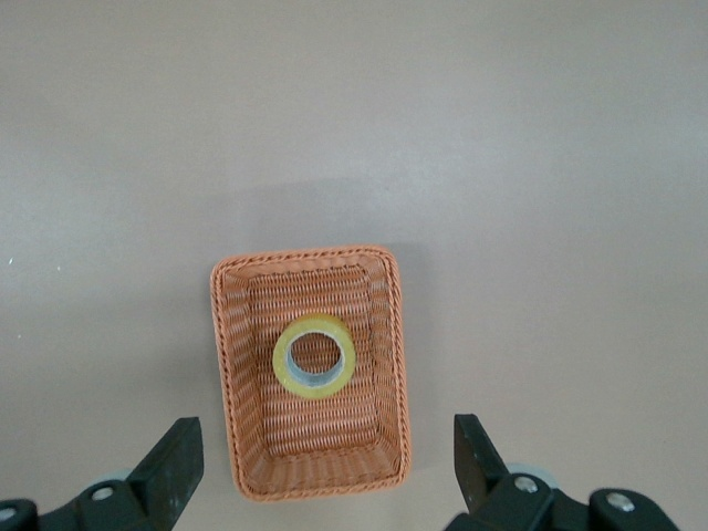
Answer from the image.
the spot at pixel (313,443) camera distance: 629 millimeters
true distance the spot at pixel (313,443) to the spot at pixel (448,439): 202 millimeters
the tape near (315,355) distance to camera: 617 millimeters
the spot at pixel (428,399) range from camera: 637 millimeters
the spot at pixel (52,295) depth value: 606 millimeters
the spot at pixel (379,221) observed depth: 610 millimeters
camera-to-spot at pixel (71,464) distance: 619 millimeters
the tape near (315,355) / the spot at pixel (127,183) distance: 357 millimeters
